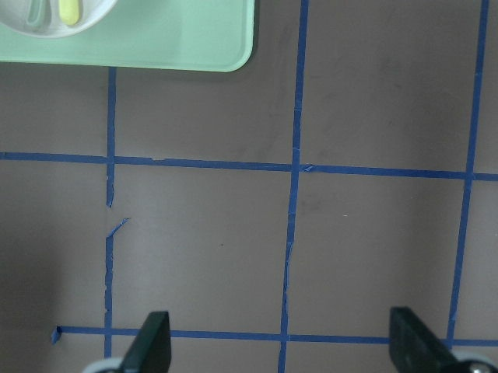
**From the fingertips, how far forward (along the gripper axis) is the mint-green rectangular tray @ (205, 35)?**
Estimated 32.0 centimetres.

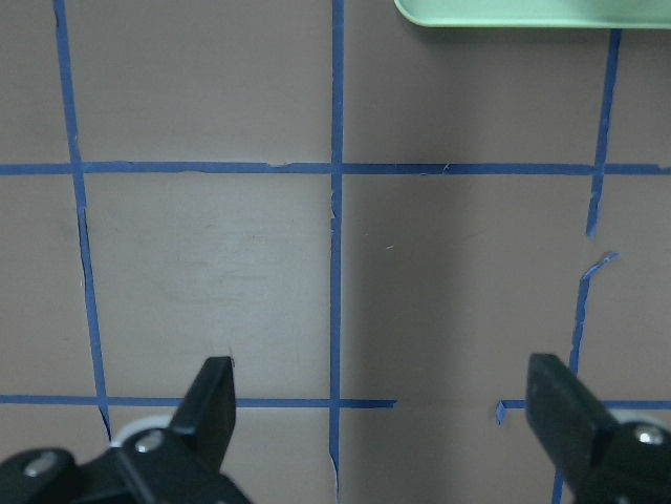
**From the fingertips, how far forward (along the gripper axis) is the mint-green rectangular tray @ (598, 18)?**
Estimated 29.8 centimetres.

